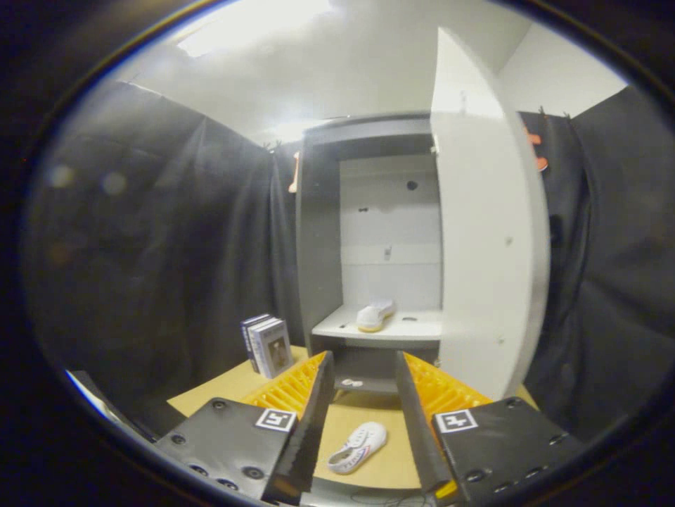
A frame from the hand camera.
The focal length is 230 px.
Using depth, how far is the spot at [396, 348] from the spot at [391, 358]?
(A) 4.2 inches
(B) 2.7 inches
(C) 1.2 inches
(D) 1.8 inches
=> (B) 2.7 inches
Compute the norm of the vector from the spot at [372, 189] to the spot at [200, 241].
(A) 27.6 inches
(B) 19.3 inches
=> (A) 27.6 inches
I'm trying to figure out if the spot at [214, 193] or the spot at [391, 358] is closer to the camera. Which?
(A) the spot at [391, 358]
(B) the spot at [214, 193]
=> (A) the spot at [391, 358]
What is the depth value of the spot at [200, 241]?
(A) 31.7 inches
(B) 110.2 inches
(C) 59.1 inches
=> (A) 31.7 inches
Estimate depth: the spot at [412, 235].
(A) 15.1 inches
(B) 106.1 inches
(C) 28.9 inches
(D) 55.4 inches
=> (C) 28.9 inches
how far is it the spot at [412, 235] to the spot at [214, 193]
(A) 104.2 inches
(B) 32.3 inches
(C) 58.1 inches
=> (B) 32.3 inches
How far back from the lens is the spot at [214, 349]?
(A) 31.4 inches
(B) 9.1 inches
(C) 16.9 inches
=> (A) 31.4 inches
